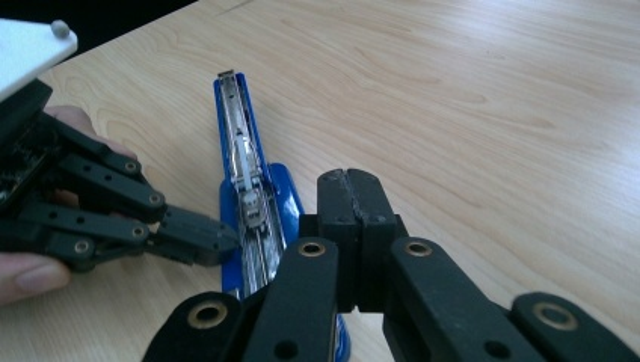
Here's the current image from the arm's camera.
stapler (x, y)	x=243, y=171
d(the spot at x=94, y=148, the spot at x=212, y=156)	10 cm
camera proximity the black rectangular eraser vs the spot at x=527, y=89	not found
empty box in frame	NO
